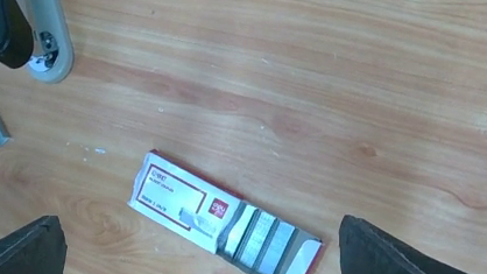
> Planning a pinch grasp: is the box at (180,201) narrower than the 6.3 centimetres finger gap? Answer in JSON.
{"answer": true}
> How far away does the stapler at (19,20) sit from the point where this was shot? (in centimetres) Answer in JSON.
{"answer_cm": 31.2}
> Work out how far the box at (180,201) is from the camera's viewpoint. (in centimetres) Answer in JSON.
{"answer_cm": 31.3}
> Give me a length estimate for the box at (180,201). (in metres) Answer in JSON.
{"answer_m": 0.123}
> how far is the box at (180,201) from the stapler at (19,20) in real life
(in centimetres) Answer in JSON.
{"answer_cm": 15.1}
